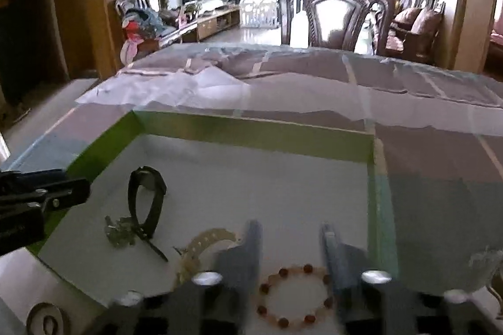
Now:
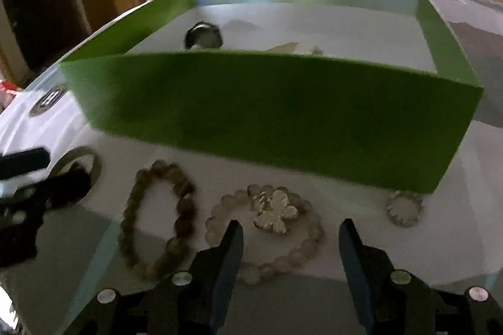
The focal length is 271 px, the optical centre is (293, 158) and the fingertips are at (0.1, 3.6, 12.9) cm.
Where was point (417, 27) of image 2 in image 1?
[363, 179]
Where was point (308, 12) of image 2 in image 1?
[253, 157]
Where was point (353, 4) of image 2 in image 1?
[298, 151]
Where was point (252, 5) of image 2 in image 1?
[198, 144]
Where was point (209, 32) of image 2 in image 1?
[152, 180]
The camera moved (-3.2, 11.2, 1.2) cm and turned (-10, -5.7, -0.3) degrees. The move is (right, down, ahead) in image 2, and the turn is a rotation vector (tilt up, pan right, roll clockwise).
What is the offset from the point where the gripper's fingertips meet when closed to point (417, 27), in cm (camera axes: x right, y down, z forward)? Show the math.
Match in image 1: (363, 179)
Lens distortion: too large to triangulate
Depth: about 22.2 cm
Right of the camera: about 12.1 cm
Down from the camera: about -12.8 cm
Offset = (right, down, depth) - fingertips = (12.1, -12.8, 22.2) - (0.1, 3.6, 12.9) = (12.0, -16.4, 9.3) cm
Would the fingertips close on that exact spot? no
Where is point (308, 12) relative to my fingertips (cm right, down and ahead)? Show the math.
Match in image 1: (253, 157)
Lens distortion: too large to triangulate
Depth: about 26.9 cm
Right of the camera: about 1.7 cm
Down from the camera: about -16.3 cm
Offset = (right, down, depth) - fingertips = (1.7, -16.3, 26.9) - (0.1, 3.6, 12.9) = (1.6, -19.9, 14.0) cm
Would the fingertips close on that exact spot? no
